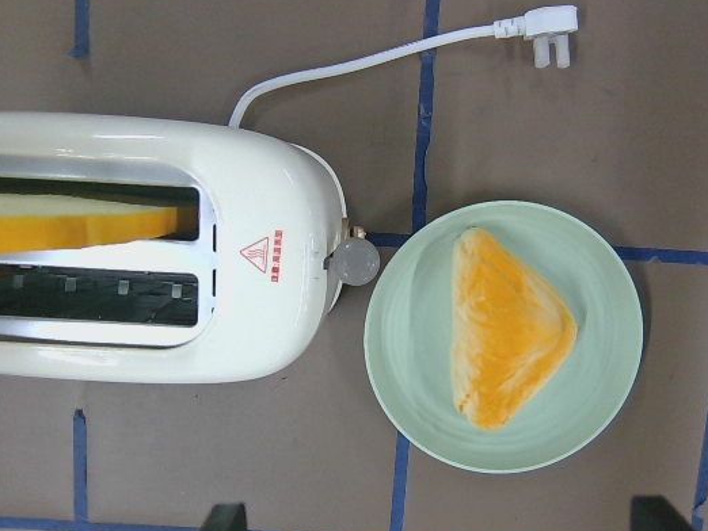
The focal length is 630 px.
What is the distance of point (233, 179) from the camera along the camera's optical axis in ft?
0.979

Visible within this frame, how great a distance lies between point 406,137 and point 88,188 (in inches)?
8.55

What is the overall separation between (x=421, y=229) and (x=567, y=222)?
0.102 meters

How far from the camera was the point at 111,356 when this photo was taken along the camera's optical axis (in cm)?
31.0

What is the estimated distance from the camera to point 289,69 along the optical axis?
0.444 m

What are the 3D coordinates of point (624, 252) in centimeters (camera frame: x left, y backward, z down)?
(-19.8, -44.8, -1.0)

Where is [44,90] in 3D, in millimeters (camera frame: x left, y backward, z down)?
(216, -454, -123)

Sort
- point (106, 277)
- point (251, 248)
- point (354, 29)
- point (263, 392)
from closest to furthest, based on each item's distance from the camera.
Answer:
point (251, 248) → point (106, 277) → point (354, 29) → point (263, 392)

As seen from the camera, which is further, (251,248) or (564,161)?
(564,161)

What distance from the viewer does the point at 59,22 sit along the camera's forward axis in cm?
44.8

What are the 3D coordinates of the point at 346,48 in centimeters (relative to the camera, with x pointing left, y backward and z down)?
(0.5, -44.0, -15.1)

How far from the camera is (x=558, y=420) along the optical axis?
455mm

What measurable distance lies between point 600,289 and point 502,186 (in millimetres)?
102

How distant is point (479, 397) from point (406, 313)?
0.261 feet

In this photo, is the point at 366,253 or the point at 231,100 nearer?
the point at 366,253

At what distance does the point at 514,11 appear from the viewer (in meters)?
0.433

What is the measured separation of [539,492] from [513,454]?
0.047 meters

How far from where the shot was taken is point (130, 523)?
49.1 cm

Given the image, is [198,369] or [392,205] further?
[392,205]

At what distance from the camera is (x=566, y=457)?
44.5 centimetres

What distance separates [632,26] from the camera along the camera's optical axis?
0.430 metres

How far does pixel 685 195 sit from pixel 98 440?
47.3 cm

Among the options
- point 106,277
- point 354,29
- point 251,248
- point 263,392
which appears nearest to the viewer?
point 251,248
